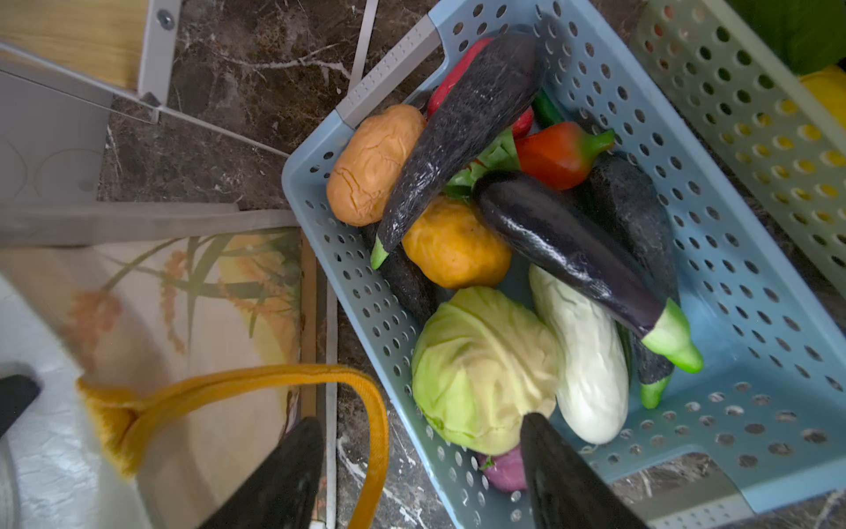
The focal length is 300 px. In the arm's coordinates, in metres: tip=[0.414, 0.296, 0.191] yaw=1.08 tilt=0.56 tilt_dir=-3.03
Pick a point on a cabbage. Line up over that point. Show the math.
Cabbage: at (480, 366)
Spot straight below the gripper: (464, 357)
Offset right in the picture: about 0.009 m
Offset up in the picture: about -0.004 m
Picture right, in the arm's axes = (cos(yaw), sin(yaw)) = (cos(1.08), sin(1.08)) = (0.471, 0.882)
Picture up, in the arm's axes = (-sin(yaw), cos(yaw)) = (-0.882, 0.471)
Move = offset right * picture right + offset up * picture up = 0.009 * (0.471, 0.882) + (-0.004) * (-0.882, 0.471) = (0.008, 0.006) m
Goal = tip + move = (0.414, 0.296) + (0.008, 0.006) = (0.422, 0.302) m
Distance to move = sqrt(0.008^2 + 0.006^2) = 0.010 m
Lined up to begin with (within 0.02 m)? 0.010 < 0.02, so yes
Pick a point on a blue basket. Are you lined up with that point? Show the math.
Blue basket: at (732, 274)
Spot straight below the gripper: (464, 357)
Offset right in the picture: about 0.138 m
Offset up in the picture: about 0.043 m
Picture right, in the arm's axes = (cos(yaw), sin(yaw)) = (cos(1.08), sin(1.08)) = (0.471, 0.882)
Picture up, in the arm's axes = (-sin(yaw), cos(yaw)) = (-0.882, 0.471)
Move = offset right * picture right + offset up * picture up = 0.138 * (0.471, 0.882) + 0.043 * (-0.882, 0.471) = (0.027, 0.142) m
Goal = tip + move = (0.414, 0.296) + (0.027, 0.142) = (0.441, 0.438) m
Distance to move = sqrt(0.027^2 + 0.142^2) = 0.145 m
Lined up (within 0.02 m)? 0.145 >= 0.02, so no
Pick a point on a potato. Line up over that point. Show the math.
Potato: at (372, 164)
Spot straight below the gripper: (464, 357)
Offset right in the picture: about -0.066 m
Offset up in the picture: about 0.110 m
Picture right, in the arm's axes = (cos(yaw), sin(yaw)) = (cos(1.08), sin(1.08)) = (0.471, 0.882)
Picture up, in the arm's axes = (-sin(yaw), cos(yaw)) = (-0.882, 0.471)
Move = offset right * picture right + offset up * picture up = -0.066 * (0.471, 0.882) + 0.110 * (-0.882, 0.471) = (-0.128, -0.006) m
Goal = tip + move = (0.414, 0.296) + (-0.128, -0.006) = (0.286, 0.290) m
Distance to move = sqrt((-0.128)^2 + (-0.006)^2) = 0.128 m
Lined up to begin with (within 0.02 m)? 0.128 >= 0.02, so no
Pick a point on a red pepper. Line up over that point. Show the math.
Red pepper: at (554, 153)
Spot straight below the gripper: (464, 357)
Offset right in the picture: about 0.049 m
Offset up in the picture: about 0.115 m
Picture right, in the arm's axes = (cos(yaw), sin(yaw)) = (cos(1.08), sin(1.08)) = (0.471, 0.882)
Picture up, in the arm's axes = (-sin(yaw), cos(yaw)) = (-0.882, 0.471)
Move = offset right * picture right + offset up * picture up = 0.049 * (0.471, 0.882) + 0.115 * (-0.882, 0.471) = (-0.078, 0.097) m
Goal = tip + move = (0.414, 0.296) + (-0.078, 0.097) = (0.336, 0.393) m
Distance to move = sqrt((-0.078)^2 + 0.097^2) = 0.124 m
Lined up to begin with (within 0.02 m)? 0.124 >= 0.02, so no
